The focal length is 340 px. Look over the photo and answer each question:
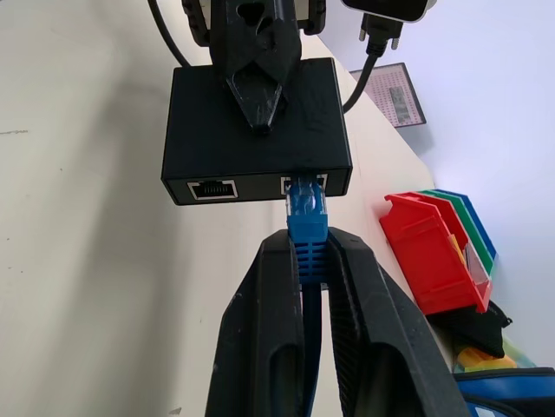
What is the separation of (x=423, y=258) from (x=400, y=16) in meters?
0.362

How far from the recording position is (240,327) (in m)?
0.065

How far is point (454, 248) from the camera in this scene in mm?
427

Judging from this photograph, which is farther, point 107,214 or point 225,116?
point 107,214

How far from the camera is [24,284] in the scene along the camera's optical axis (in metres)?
0.135

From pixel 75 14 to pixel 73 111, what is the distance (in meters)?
0.079

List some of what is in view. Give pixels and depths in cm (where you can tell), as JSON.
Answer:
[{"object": "box", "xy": [251, 130], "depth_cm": 10.6}, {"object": "blue Ethernet cable", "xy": [307, 221]}]

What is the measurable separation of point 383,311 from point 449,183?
0.844 meters

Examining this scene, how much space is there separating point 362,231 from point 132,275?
31.9 centimetres

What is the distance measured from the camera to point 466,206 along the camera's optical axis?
2.198 ft

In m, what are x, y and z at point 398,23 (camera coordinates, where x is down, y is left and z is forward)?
(-0.093, -0.063, 0.170)

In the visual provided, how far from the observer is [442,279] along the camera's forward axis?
17.40 inches

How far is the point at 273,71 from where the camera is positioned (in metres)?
0.110

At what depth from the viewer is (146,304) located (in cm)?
17.0

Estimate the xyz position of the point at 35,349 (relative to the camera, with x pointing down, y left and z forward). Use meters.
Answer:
(0.054, 0.091, 0.129)

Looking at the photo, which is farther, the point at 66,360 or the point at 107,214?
the point at 107,214

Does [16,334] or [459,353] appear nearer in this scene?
[16,334]

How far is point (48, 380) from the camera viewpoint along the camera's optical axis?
0.128 meters
